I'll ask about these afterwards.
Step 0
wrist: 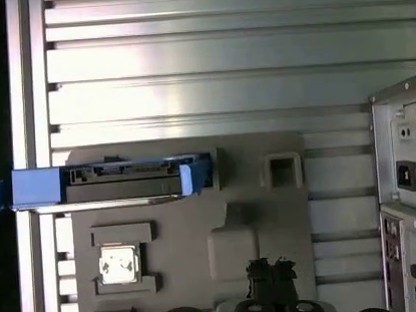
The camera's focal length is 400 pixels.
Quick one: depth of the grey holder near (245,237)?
Approximately 22.8 centimetres.
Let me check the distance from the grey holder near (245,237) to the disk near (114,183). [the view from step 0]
Roughly 8.0 centimetres in a straight line.
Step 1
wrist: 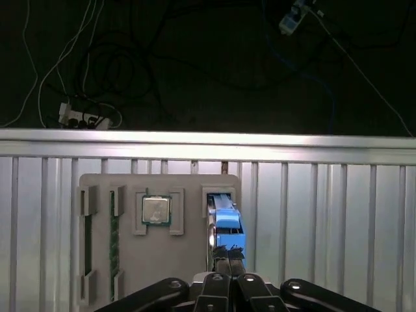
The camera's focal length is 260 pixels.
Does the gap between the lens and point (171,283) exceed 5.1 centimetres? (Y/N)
Y
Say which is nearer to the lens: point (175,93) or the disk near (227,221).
It's the disk near (227,221).
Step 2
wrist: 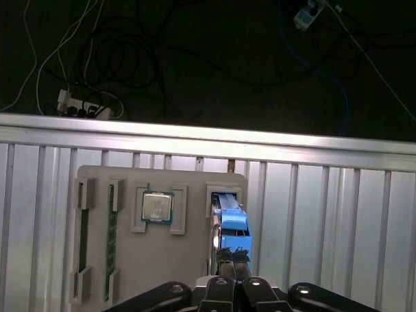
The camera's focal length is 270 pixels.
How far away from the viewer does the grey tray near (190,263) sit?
Approximately 33.0 centimetres.
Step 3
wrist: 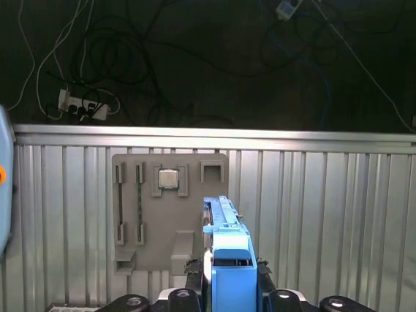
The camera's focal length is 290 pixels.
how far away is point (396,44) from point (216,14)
Roughly 84.5 centimetres in a straight line.
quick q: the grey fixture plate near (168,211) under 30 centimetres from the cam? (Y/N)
N
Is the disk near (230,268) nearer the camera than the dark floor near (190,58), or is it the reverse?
The disk, I think.
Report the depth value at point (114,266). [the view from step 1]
It's about 31.5 centimetres away.
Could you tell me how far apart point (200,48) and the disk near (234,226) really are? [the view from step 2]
approx 110.1 centimetres
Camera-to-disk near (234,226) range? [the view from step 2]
Depth: 18.6 centimetres.
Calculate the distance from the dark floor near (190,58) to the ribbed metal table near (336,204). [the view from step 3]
101.1 centimetres or so.
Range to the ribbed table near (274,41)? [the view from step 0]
It's about 36.8 centimetres away.
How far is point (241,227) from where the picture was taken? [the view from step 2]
About 18.7 centimetres from the camera.
